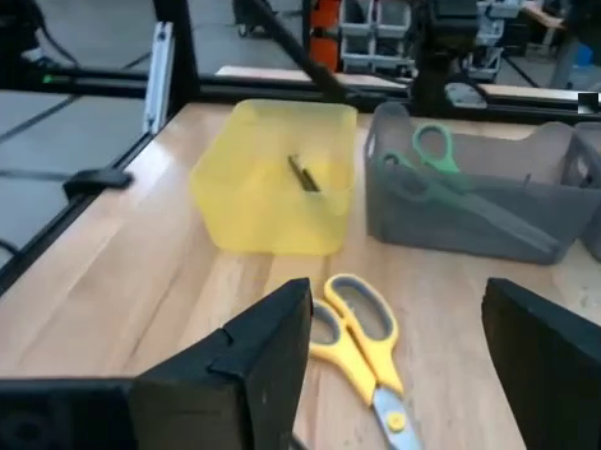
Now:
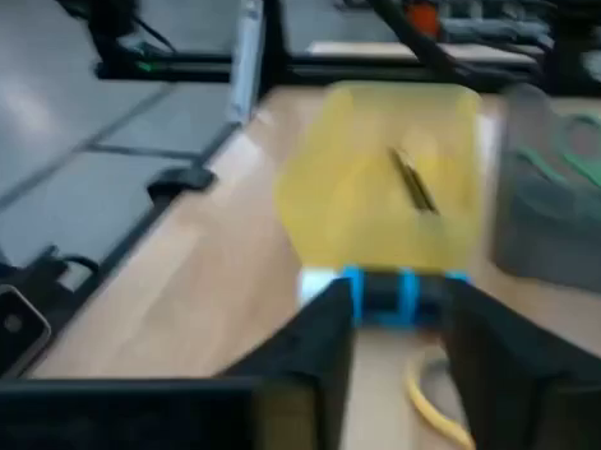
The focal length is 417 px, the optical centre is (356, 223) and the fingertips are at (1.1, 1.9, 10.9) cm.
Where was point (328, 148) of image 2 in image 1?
[236, 152]
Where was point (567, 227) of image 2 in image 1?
[420, 206]
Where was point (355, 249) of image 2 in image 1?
[261, 227]
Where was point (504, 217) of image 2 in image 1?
[376, 201]
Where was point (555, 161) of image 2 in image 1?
[414, 159]
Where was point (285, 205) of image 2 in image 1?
[200, 194]
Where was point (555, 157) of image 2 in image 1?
[414, 157]
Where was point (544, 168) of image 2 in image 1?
[406, 165]
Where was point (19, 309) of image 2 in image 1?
out of view
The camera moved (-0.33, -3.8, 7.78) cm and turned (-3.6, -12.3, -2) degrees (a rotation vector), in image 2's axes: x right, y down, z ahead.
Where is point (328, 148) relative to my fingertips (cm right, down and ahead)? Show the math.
In image 1: (236, 152)
Lens distortion: small
With the camera's turn undone = (236, 152) rotated by (3.6, 12.3, 2) degrees = (331, 125)
Disparity in y = 125 - 148 = -23 px
Pixels from centre = 125 - 223 = -98 px
Depth = (focal length × move down - pixels from centre × move ahead) / disparity = (417 × (-3.8) - (-98) × 7.78) / (-23) = (-1584.6 - (-762.44)) / (-23) = -822.16 / (-23) = 35.7 cm
Right of the camera = (x - centre x) × depth / focal length = (328 - 356) × 35.7 / 417 = -2.4 cm
Down from the camera = (y - centre y) × depth / focal length = (148 - 223) × 35.7 / 417 = -6.4 cm
Offset = (right, down, depth) - fingertips = (-2.4, -6.4, 35.7) - (1.1, 1.9, 10.9) = (-3.5, -8.3, 24.8) cm
Between the fingers? no
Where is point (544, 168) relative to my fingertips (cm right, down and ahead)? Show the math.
In image 1: (406, 165)
Lens distortion: small
With the camera's turn undone = (406, 165) rotated by (3.6, 12.3, 2) degrees = (504, 138)
Disparity in x = 504 - 544 = -40 px
Pixels from centre = 504 - 356 = 148 px
Depth = (focal length × move right - pixels from centre × move ahead) / disparity = (417 × (-0.33) - 148 × 7.78) / (-40) = (-137.61 - 1151.44) / (-40) = -1289.05 / (-40) = 32.2 cm
Right of the camera = (x - centre x) × depth / focal length = (544 - 356) × 32.2 / 417 = 14.5 cm
Down from the camera = (y - centre y) × depth / focal length = (168 - 223) × 32.2 / 417 = -4.2 cm
Offset = (right, down, depth) - fingertips = (14.5, -4.2, 32.2) - (1.1, 1.9, 10.9) = (13.4, -6.1, 21.3) cm
Between the fingers? no
